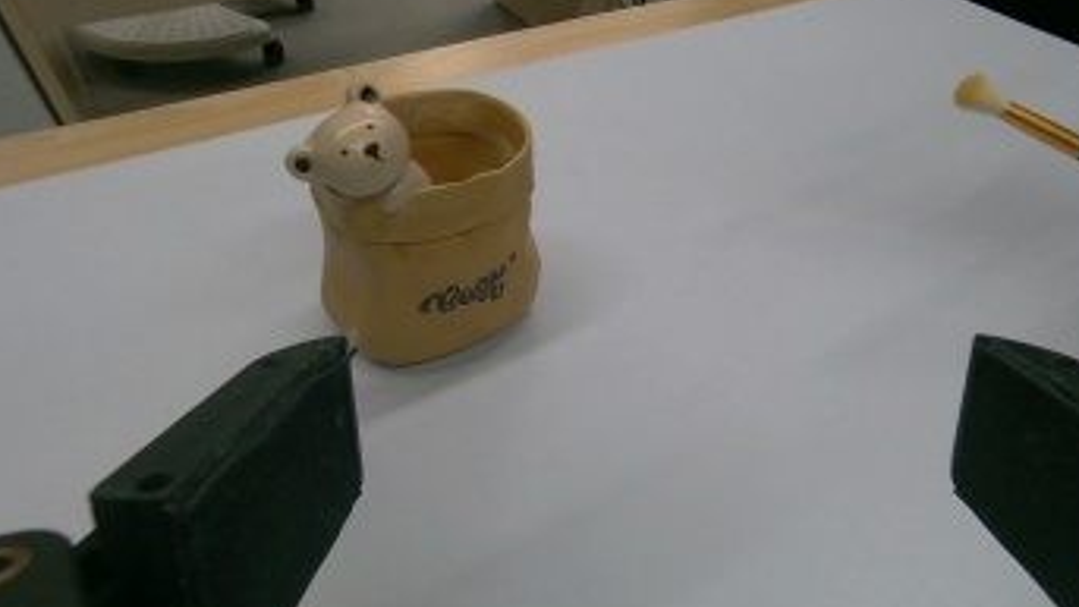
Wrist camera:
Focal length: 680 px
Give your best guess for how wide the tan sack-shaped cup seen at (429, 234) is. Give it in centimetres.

7.3 centimetres

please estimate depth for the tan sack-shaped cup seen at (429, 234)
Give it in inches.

8.7 inches

